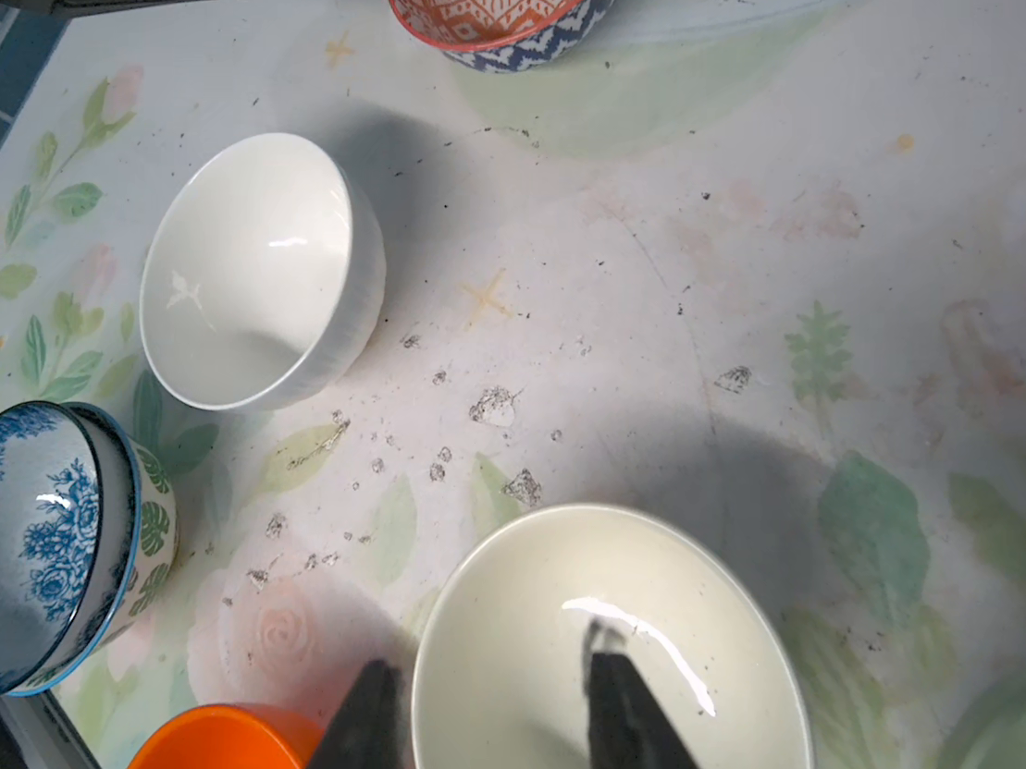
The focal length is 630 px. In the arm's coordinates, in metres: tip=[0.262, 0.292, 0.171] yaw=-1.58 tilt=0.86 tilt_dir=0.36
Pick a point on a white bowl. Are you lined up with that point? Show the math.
White bowl: pixel (263, 273)
Where the gripper would land if lowered vertically: (644, 603)
Error right in the image ~ -0.175 m
Error up in the image ~ 0.141 m
Image right, in the arm's axes = (cos(yaw), sin(yaw)) = (cos(-1.58), sin(-1.58)) = (-0.009, -1.000)
Image up, in the arm's axes = (-sin(yaw), cos(yaw)) = (1.000, -0.009)
Move = error right * image right + error up * image up = -0.175 * (-0.009, -1.000) + 0.141 * (1.000, -0.009) = (0.143, 0.174) m
Target = tip + move = (0.262, 0.292) + (0.143, 0.174) = (0.405, 0.466) m
Length of the move = sqrt(0.143**2 + 0.174**2) = 0.225 m
Lined up (within 0.02 m)? 0.225 >= 0.02, so no
